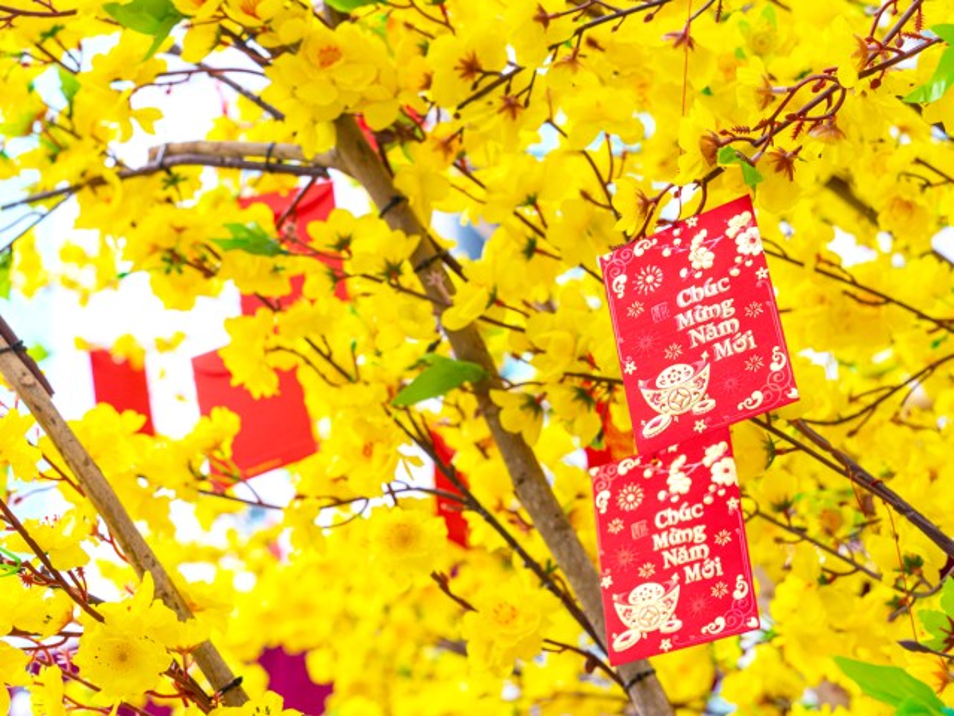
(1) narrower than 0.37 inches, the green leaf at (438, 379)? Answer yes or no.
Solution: No.
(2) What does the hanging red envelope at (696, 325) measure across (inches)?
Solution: Probably around 2.9 inches.
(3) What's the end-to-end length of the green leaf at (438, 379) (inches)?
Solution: close to 2.0 inches
